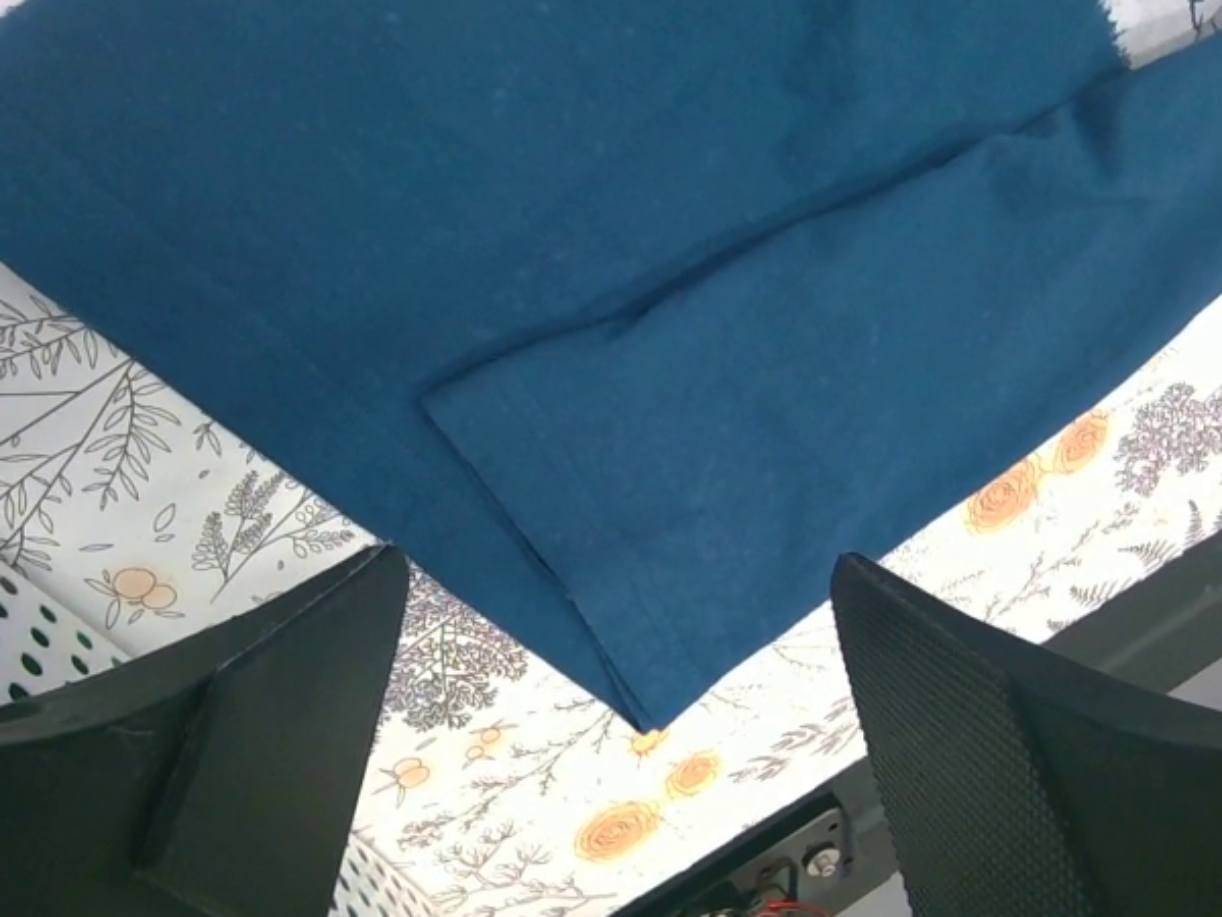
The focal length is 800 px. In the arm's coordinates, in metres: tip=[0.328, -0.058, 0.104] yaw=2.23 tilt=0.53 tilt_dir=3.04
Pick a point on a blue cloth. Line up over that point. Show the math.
Blue cloth: pixel (646, 290)
Spot straight below the gripper: (500, 395)
Gap right in the picture ~ 0.045 m
Gap up in the picture ~ 0.023 m
Picture right, in the arm's axes = (cos(yaw), sin(yaw)) = (cos(2.23), sin(2.23)) = (-0.612, 0.790)
Picture up, in the arm's axes = (-sin(yaw), cos(yaw)) = (-0.790, -0.612)
Move = gap right * picture right + gap up * picture up = 0.045 * (-0.612, 0.790) + 0.023 * (-0.790, -0.612) = (-0.046, 0.021) m
Target = tip + move = (0.328, -0.058) + (-0.046, 0.021) = (0.282, -0.037) m
Length of the move = sqrt((-0.046)**2 + 0.021**2) = 0.051 m
Already lined up (within 0.02 m)? 0.051 >= 0.02, so no
